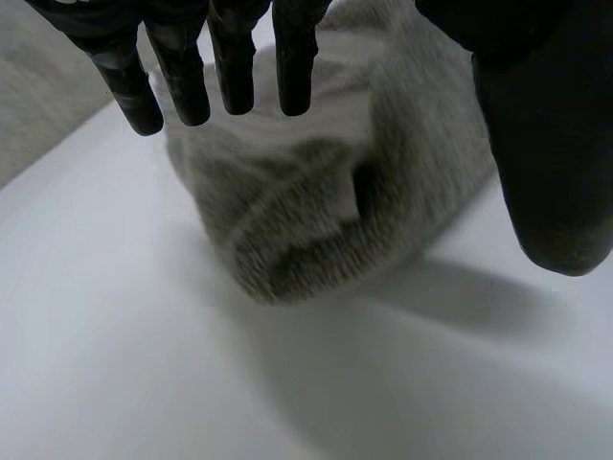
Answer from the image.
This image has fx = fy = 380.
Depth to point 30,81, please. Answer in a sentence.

The range from the camera to point 30,81 is 0.529 m.

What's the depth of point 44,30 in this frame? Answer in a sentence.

The camera is separated from point 44,30 by 0.527 m.

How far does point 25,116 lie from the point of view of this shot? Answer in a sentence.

The distance between the lens and point 25,116 is 0.534 m.

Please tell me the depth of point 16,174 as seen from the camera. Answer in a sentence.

From where the picture was taken, point 16,174 is about 0.542 m away.

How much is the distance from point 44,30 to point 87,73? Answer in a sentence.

The segment joining point 44,30 and point 87,73 has a length of 0.070 m.

